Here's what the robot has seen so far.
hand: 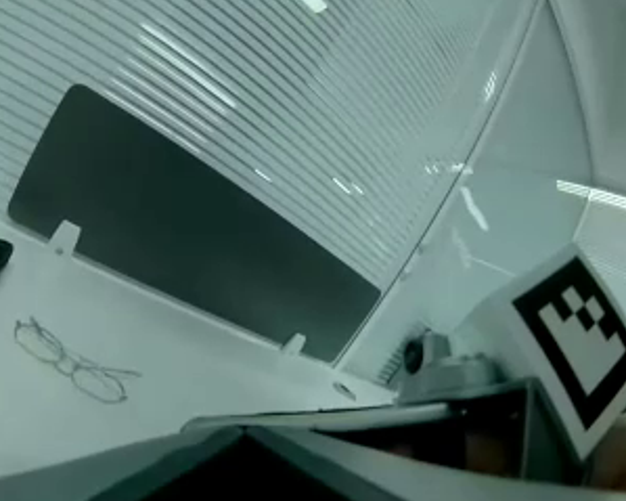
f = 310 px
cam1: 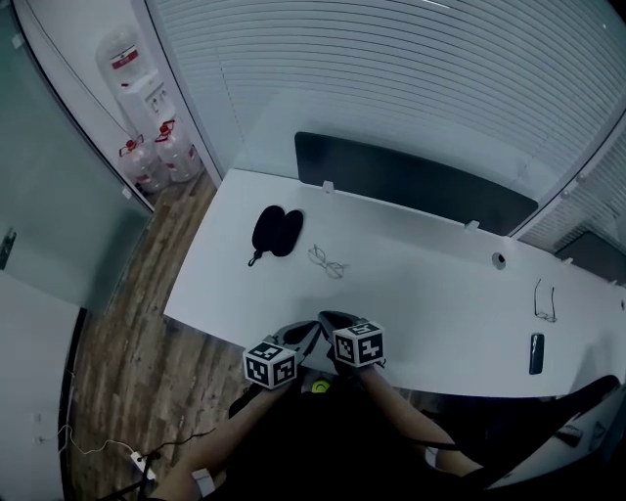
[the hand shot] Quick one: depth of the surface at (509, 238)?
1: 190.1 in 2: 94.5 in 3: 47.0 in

3

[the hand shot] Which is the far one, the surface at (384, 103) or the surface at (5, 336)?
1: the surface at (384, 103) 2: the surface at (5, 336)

1

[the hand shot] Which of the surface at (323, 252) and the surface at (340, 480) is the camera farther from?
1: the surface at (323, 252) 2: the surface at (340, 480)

1

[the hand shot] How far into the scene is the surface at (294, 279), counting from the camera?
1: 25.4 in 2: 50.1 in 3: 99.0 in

1

